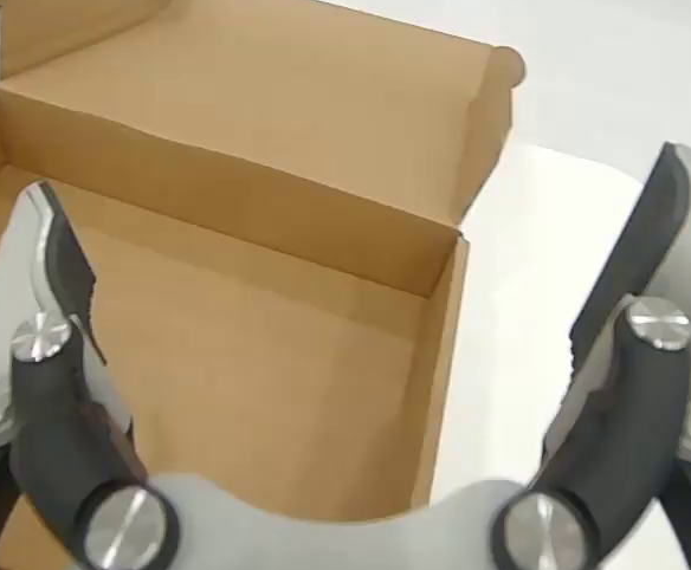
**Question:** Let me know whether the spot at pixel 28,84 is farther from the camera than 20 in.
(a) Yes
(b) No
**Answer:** (b)

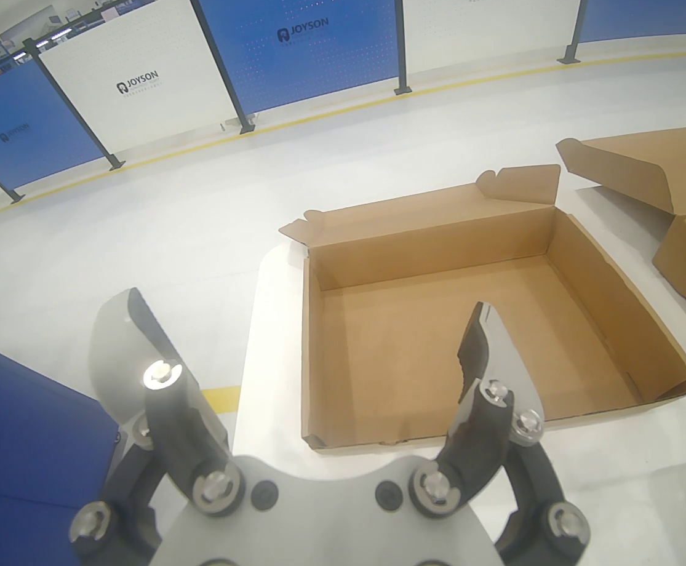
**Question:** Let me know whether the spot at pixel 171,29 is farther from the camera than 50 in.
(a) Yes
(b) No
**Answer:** (a)

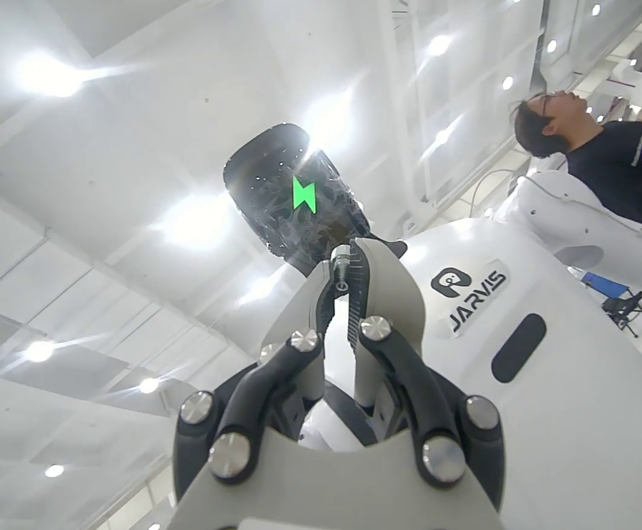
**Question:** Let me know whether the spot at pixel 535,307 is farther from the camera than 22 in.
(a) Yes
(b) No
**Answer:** (b)

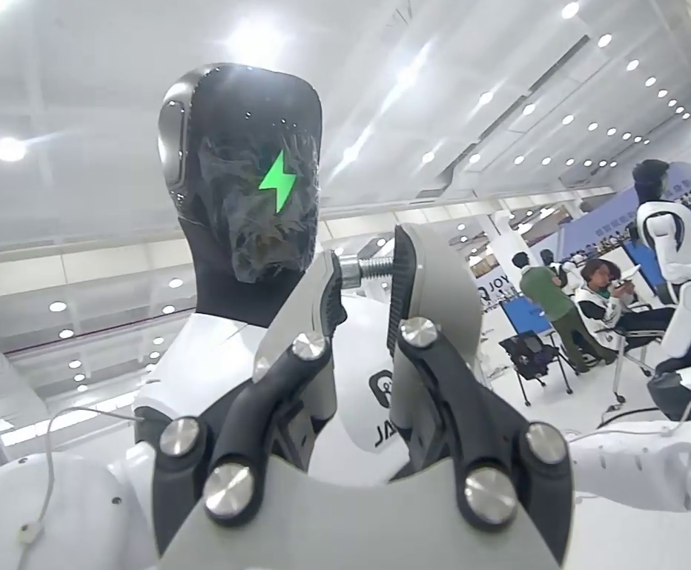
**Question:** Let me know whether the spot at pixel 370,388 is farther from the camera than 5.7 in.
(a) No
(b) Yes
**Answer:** (b)

